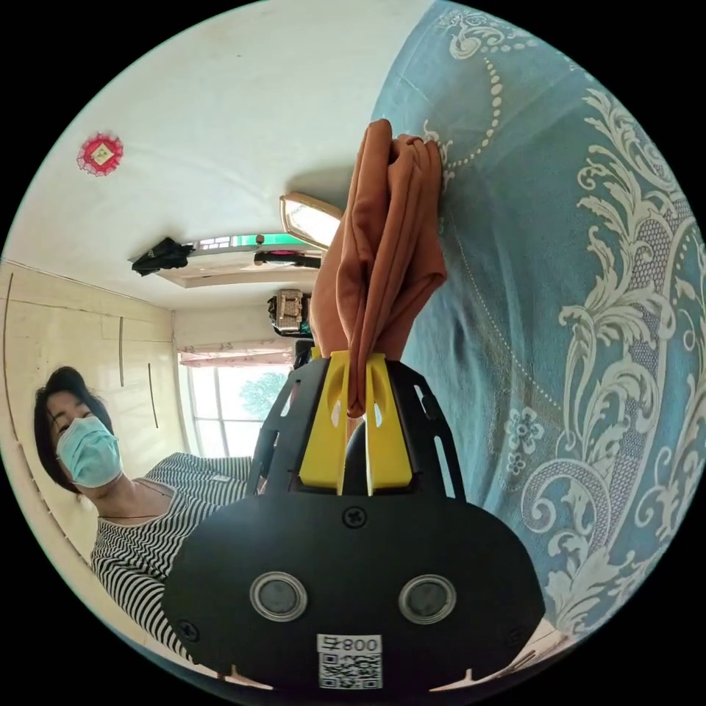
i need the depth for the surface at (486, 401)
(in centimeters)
It's roughly 17.3 centimeters from the lens.
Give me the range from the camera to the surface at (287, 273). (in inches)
Roughly 84.4 inches from the viewpoint.
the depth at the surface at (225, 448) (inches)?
Its depth is about 129.2 inches.
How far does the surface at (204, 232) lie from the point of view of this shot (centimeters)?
It's about 97.6 centimeters away.
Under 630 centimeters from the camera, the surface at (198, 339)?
yep
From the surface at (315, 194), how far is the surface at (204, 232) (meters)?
Around 0.814 meters, point to point.
